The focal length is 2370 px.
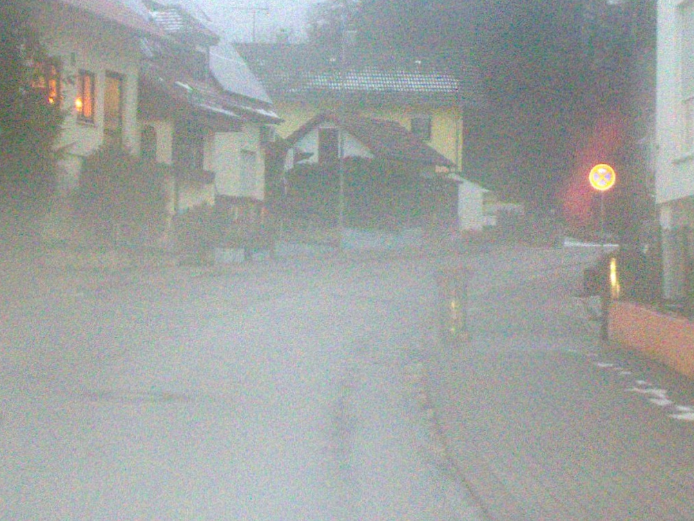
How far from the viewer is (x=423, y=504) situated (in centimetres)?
1216

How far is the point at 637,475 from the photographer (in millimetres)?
13584

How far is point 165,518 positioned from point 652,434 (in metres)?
4.56

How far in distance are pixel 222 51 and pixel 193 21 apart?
4.44ft

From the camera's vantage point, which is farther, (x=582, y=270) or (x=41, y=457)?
(x=582, y=270)

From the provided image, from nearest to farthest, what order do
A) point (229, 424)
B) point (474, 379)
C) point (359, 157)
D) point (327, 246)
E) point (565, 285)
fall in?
point (229, 424) → point (474, 379) → point (565, 285) → point (327, 246) → point (359, 157)

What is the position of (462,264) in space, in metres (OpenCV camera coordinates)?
(1.37, 0.05, 28.23)

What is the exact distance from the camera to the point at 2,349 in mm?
24324

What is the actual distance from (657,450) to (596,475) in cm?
106

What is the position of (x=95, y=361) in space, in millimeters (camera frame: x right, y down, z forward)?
(-2430, 976, 22829)

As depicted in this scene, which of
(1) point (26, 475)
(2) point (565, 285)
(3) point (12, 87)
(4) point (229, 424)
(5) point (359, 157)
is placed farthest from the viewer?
(5) point (359, 157)

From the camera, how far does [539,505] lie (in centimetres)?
1207

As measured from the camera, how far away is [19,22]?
46.0 m

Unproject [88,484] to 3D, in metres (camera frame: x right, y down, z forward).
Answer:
(-1.35, 1.16, 12.36)

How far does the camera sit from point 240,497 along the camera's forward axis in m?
12.5

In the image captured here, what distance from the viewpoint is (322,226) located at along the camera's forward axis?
7438 cm

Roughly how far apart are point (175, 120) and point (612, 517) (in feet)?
170

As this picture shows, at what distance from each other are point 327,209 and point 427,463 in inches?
2382

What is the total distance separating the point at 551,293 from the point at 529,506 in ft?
148

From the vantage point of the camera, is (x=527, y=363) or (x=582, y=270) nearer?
(x=527, y=363)

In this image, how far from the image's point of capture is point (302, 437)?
15910mm

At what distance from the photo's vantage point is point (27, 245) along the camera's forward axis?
145ft
